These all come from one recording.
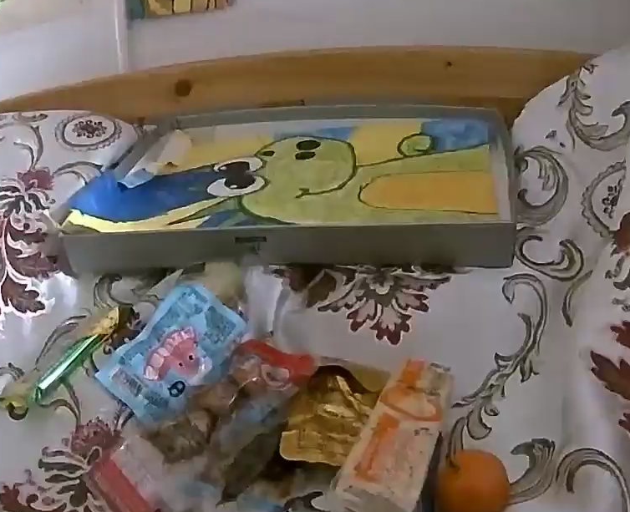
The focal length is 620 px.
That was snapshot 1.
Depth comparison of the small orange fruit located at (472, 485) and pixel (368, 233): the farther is pixel (368, 233).
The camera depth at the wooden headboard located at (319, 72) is 65 centimetres.
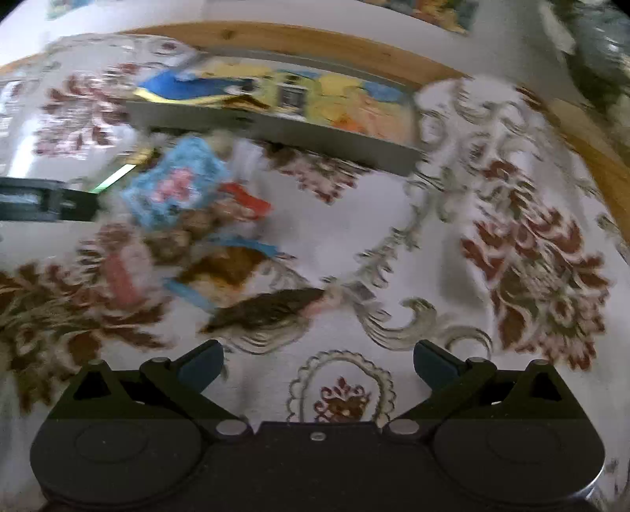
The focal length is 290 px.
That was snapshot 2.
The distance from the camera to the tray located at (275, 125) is 27 centimetres.
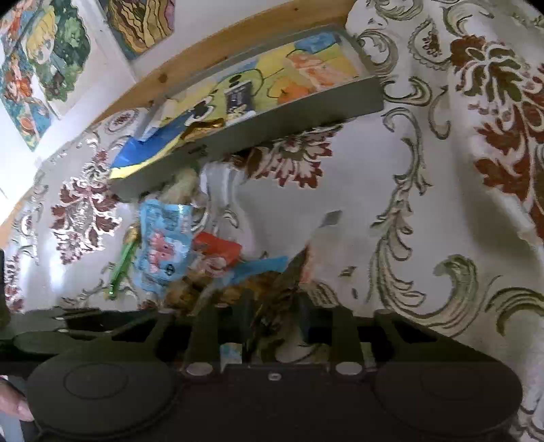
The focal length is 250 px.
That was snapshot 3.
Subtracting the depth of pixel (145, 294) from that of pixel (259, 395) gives -18 centimetres.
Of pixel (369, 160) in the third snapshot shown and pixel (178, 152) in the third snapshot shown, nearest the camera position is pixel (369, 160) in the third snapshot shown.
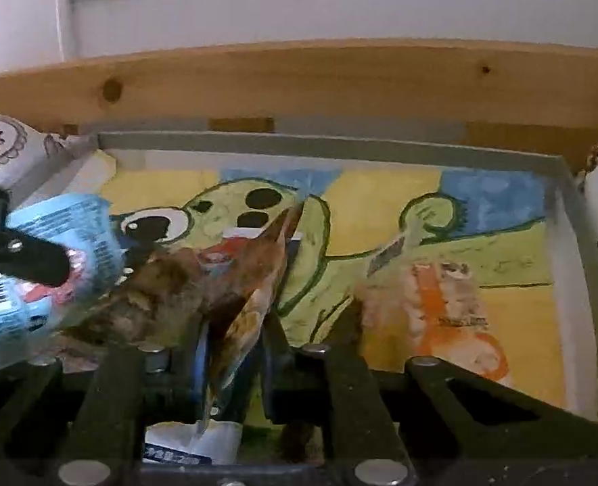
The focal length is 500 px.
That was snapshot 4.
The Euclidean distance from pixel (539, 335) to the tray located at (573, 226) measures 7 centimetres.
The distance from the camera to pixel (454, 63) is 31 centimetres.
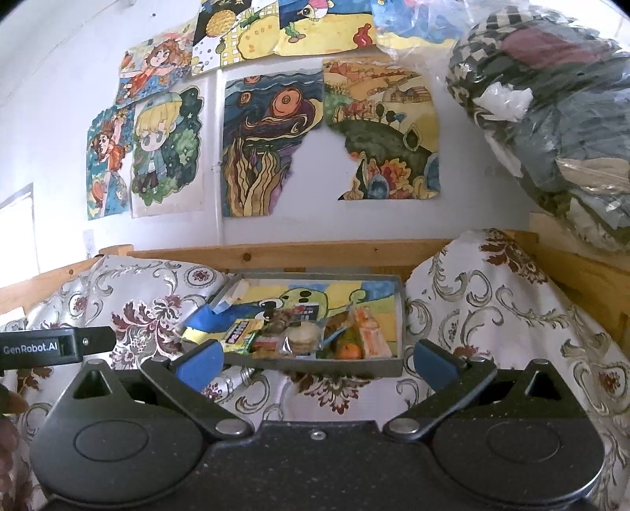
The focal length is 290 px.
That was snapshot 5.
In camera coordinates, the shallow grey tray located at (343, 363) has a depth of 37 centimetres.
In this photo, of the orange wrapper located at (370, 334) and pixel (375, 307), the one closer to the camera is the orange wrapper located at (370, 334).
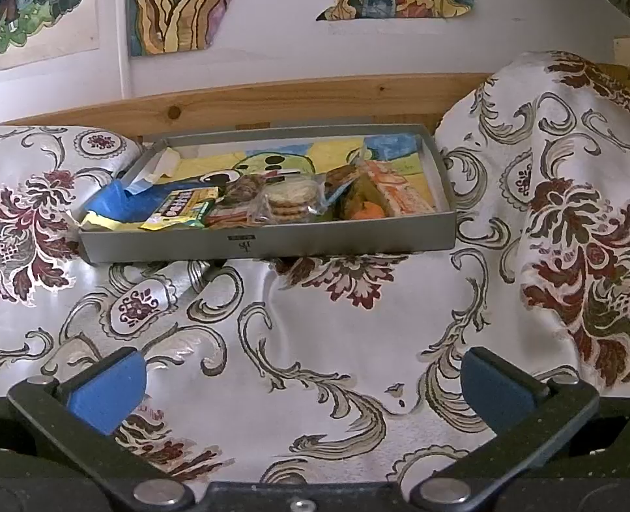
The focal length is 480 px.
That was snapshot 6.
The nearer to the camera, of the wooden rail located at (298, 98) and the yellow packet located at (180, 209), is the yellow packet.
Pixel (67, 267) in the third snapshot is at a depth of 28 centimetres.
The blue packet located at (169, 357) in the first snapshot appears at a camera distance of 38 centimetres.
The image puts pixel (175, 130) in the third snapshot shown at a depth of 36 centimetres.
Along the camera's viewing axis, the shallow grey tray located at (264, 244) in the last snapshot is 42 centimetres out.
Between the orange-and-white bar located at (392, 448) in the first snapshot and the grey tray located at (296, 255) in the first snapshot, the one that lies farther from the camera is the grey tray.
